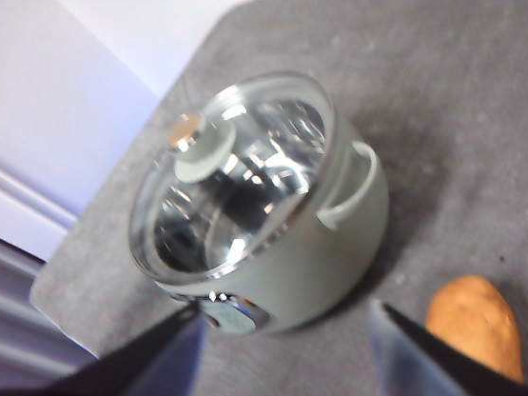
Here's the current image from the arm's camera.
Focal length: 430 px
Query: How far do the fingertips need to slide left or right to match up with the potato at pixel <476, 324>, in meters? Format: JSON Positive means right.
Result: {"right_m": 0.128}
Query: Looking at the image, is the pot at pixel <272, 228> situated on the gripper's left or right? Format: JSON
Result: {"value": "left"}
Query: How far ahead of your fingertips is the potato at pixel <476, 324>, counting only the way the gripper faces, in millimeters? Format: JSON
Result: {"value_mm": 134}
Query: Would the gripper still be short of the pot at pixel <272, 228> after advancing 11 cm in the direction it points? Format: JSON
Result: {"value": true}
